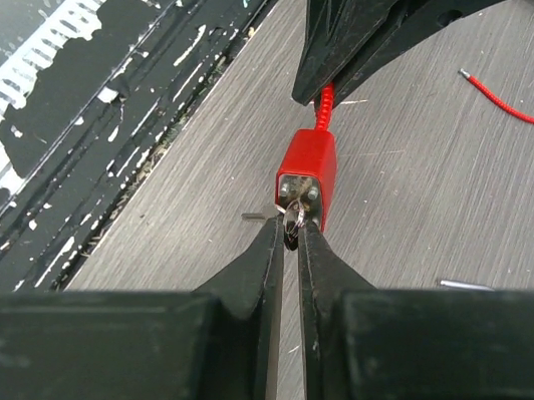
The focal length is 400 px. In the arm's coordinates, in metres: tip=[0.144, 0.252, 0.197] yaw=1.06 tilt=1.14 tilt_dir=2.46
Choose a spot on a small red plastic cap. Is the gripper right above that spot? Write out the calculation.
Small red plastic cap: pixel (309, 156)
Spot straight below the gripper: (218, 253)
Gap right in the picture ≈ 0.003 m
Gap up in the picture ≈ 0.025 m
Picture right, in the arm's axes = (cos(yaw), sin(yaw)) = (cos(1.06), sin(1.06)) = (0.489, 0.872)
Picture up, in the arm's axes = (-sin(yaw), cos(yaw)) = (-0.872, 0.489)
Move = gap right · picture right + gap up · picture up = 0.003 · (0.489, 0.872) + 0.025 · (-0.872, 0.489) = (-0.020, 0.015) m
Target = tip + move = (0.144, 0.252) + (-0.020, 0.015) = (0.124, 0.267) m
Distance to move = √((-0.020)² + 0.015²) = 0.025 m
Lined up (within 0.02 m)? 0.025 ≥ 0.02, so no
